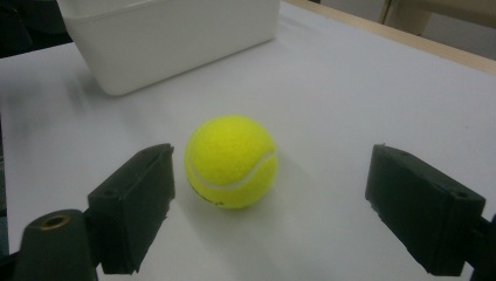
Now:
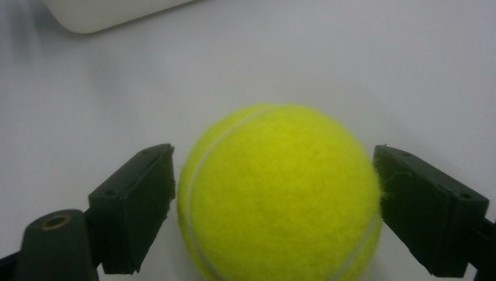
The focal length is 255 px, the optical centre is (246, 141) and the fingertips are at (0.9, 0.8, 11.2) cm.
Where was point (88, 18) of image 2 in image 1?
[122, 86]
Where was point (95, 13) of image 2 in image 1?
[127, 83]
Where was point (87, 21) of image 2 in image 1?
[120, 87]
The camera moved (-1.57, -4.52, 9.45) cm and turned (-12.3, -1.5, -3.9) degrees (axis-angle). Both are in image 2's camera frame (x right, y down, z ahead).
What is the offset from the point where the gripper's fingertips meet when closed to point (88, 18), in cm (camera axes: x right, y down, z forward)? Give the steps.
Match in image 1: (122, 86)
Lens distortion: small
Without the rotation = (122, 86) rotated by (12.3, 1.5, 3.9) degrees = (127, 17)
Disparity in x = 127 − 88 = 39 px
Pixels from centre = 127 − 246 = -119 px
Depth = (focal length × move right − pixels from centre × move ahead) / disparity = (255 × (-1.57) − (-119) × 9.45) / 39 = (-400.35 − (-1124.55)) / 39 = 724.2 / 39 = 18.6 cm
Right of the camera ≈ -11.8 cm
Down from the camera ≈ -9.0 cm
Offset = (right, down, depth) − fingertips = (-11.8, -9.0, 18.6) − (0.9, 0.8, 11.2) = (-12.7, -9.8, 7.4) cm
Between the fingers? no
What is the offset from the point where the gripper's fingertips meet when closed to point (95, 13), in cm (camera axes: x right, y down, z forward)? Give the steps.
Match in image 1: (127, 83)
Lens distortion: small
Without the rotation = (127, 83) rotated by (12.3, 1.5, 3.9) degrees = (132, 14)
Disparity in x = 132 − 95 = 37 px
Pixels from centre = 132 − 246 = -114 px
Depth = (focal length × move right − pixels from centre × move ahead) / disparity = (255 × (-1.57) − (-114) × 9.45) / 37 = (-400.35 − (-1077.3)) / 37 = 676.95 / 37 = 18.3 cm
Right of the camera ≈ -11.0 cm
Down from the camera ≈ -9.2 cm
Offset = (right, down, depth) − fingertips = (-11.0, -9.2, 18.3) − (0.9, 0.8, 11.2) = (-11.9, -10.0, 7.1) cm
Between the fingers? no
